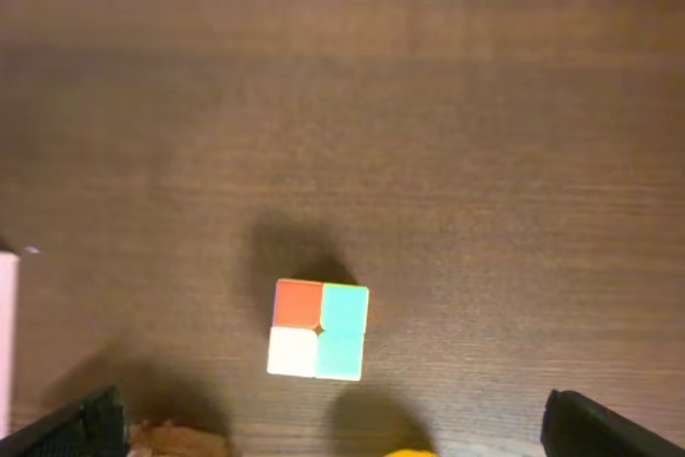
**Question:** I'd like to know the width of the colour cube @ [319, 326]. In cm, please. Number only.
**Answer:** 4.9

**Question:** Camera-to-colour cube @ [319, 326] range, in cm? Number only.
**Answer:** 24.0

